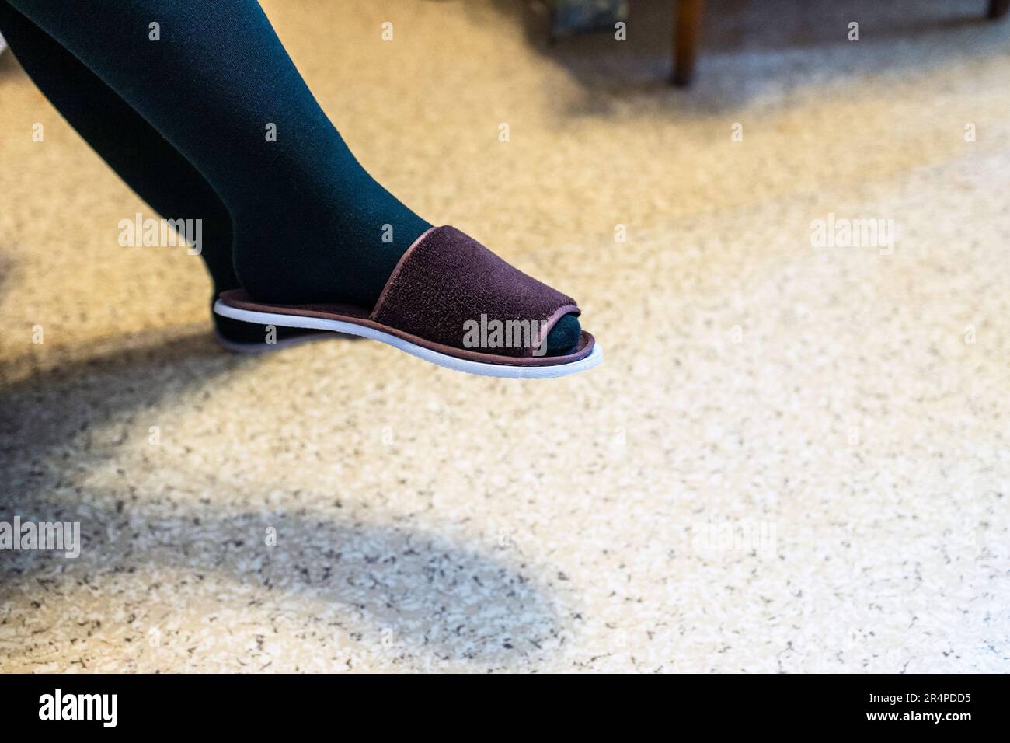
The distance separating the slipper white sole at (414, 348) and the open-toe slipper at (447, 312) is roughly 1.3 inches.
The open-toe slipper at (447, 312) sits 37.3 inches from the camera.
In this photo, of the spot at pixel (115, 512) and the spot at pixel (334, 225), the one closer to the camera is the spot at pixel (334, 225).
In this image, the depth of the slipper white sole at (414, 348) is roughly 37.7 inches.
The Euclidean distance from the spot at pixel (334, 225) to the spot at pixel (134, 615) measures 12.6 inches.
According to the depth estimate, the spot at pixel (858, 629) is 40.4 inches from the camera.
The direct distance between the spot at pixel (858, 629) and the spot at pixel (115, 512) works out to 22.5 inches.
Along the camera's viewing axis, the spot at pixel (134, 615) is 41.3 inches out.
